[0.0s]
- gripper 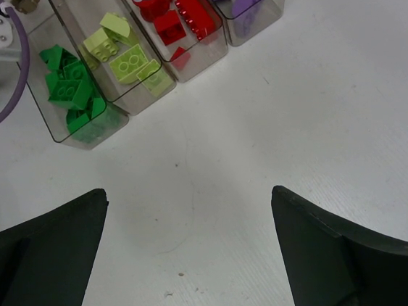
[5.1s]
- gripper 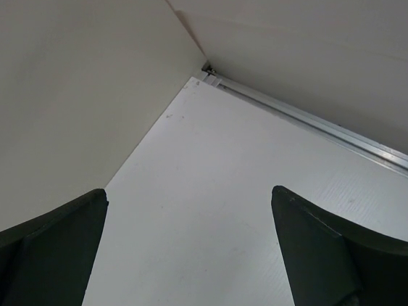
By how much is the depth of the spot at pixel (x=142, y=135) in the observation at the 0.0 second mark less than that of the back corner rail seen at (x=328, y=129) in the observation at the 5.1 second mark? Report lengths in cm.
10.1
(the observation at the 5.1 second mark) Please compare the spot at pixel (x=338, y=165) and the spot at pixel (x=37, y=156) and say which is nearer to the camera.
spot at pixel (x=338, y=165)
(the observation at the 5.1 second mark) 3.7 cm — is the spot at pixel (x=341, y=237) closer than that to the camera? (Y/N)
N
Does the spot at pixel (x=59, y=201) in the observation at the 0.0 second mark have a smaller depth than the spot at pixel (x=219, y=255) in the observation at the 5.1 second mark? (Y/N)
Y
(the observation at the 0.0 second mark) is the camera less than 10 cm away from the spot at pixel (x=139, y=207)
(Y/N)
N
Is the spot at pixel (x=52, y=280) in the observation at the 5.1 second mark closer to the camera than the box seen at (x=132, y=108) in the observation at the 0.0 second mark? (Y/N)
Y
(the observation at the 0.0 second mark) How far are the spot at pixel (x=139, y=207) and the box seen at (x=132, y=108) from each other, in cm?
12.4
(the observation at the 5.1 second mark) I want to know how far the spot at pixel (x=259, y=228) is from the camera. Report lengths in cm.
44.8
